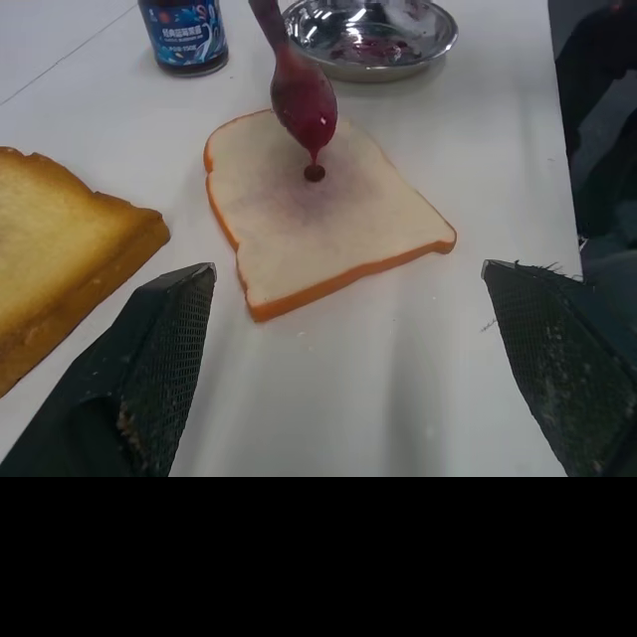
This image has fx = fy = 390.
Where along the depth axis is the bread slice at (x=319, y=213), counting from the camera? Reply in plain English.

The camera is separated from the bread slice at (x=319, y=213) by 20.6 cm.

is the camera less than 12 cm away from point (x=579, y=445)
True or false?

True

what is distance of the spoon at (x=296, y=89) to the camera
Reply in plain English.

Seen from the camera, the spoon at (x=296, y=89) lies at a depth of 16.0 cm.

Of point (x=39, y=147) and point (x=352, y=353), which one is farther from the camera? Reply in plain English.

Comparing how far point (x=352, y=353) and point (x=39, y=147) are from the camera, the farther is point (x=39, y=147).

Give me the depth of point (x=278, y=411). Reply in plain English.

The camera sees point (x=278, y=411) at a depth of 15.2 cm.

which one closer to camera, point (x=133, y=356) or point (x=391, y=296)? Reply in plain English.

From the camera's viewpoint, the closer of point (x=133, y=356) and point (x=391, y=296) is point (x=133, y=356).

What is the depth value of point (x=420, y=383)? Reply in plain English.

Point (x=420, y=383) has a depth from the camera of 16.0 cm.

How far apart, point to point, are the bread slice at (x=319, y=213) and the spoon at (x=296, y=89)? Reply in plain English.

Measured in 3D, the distance from the bread slice at (x=319, y=213) to the spoon at (x=296, y=89) is 6.7 cm.

